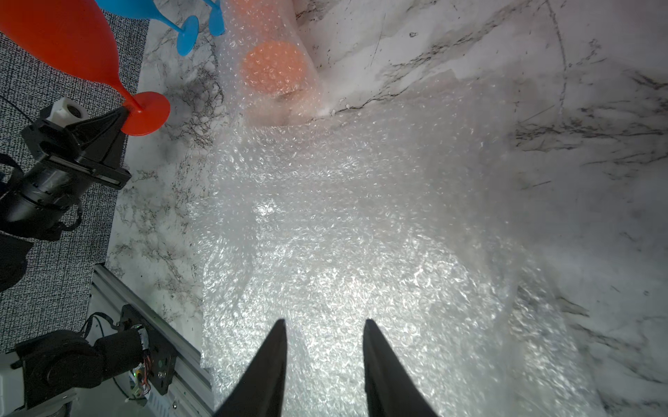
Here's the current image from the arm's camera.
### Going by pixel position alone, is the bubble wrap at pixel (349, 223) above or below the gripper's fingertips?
above

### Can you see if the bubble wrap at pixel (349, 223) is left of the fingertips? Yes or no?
no

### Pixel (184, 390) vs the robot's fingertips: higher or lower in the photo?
lower

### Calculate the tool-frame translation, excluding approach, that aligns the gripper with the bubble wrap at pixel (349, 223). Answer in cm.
2.2 centimetres right, 3.7 centimetres down

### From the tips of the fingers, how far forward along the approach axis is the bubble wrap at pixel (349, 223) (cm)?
about 14.3 centimetres

